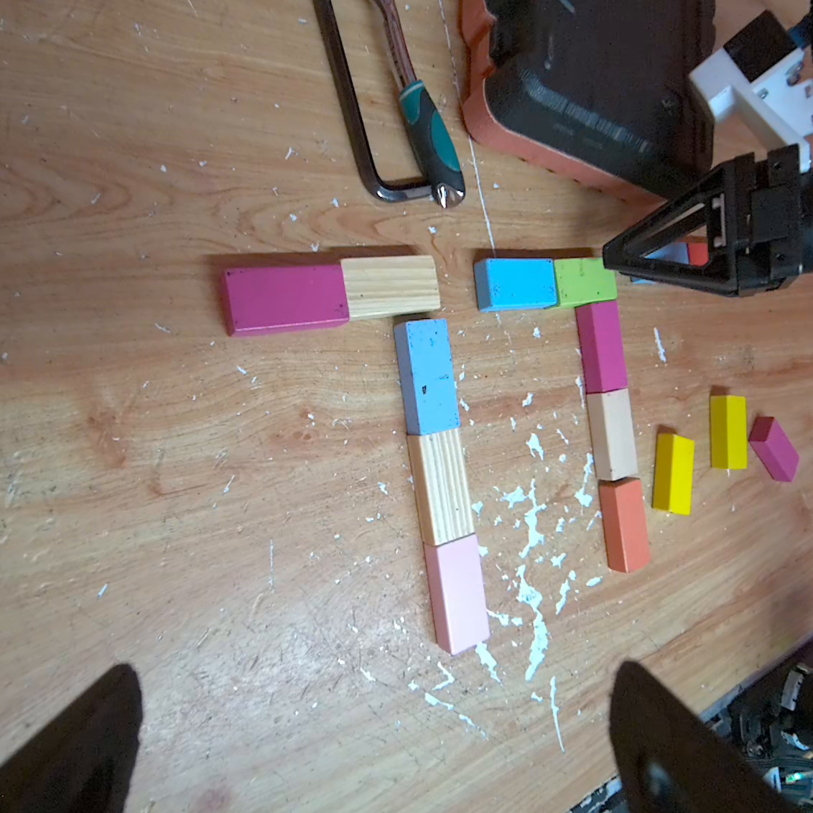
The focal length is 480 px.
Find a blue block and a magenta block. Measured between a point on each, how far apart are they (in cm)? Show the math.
Blue block: at (422, 337), depth ≈ 27.2 cm
Magenta block: at (274, 298), depth ≈ 23.3 cm
Gap across the image ≈ 7.6 cm
Depth gap = 27.2 - 23.3 = 3.9 cm
Total distance = √(gap across the image² + depth gap²) = √(7.6² + 3.9²) = 8.5 cm
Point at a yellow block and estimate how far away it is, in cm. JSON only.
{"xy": [729, 406], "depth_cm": 41.7}
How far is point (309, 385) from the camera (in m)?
0.256
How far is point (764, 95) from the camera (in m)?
0.298
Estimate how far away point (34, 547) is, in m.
0.199
